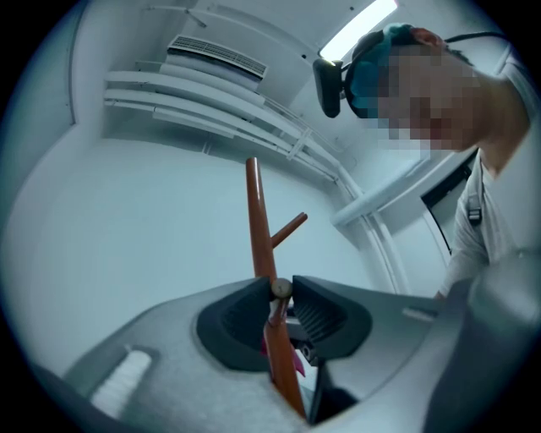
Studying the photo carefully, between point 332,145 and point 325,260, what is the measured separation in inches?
73.71

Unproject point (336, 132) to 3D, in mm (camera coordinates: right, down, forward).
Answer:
(1021, -1366, 1763)

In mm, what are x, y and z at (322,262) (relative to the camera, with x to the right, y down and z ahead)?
(476, 475, 1185)

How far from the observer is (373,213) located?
5.215 feet

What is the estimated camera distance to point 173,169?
818mm

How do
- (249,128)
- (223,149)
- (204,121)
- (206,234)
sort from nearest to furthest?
1. (206,234)
2. (204,121)
3. (249,128)
4. (223,149)

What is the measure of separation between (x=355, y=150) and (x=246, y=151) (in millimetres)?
1779

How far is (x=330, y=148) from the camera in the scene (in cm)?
195.4

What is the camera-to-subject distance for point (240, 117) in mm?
1037

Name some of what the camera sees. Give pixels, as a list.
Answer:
- pole (256, 211)

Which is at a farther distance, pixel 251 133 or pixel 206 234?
pixel 251 133

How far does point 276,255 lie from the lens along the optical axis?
0.94 metres

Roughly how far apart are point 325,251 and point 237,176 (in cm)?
121.6

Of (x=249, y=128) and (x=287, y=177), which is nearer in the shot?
(x=249, y=128)

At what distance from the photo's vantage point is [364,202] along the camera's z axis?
1.35 metres

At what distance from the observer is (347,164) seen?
194.7 centimetres

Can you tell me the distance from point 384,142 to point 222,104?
2.11 meters

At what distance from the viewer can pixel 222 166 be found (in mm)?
1143
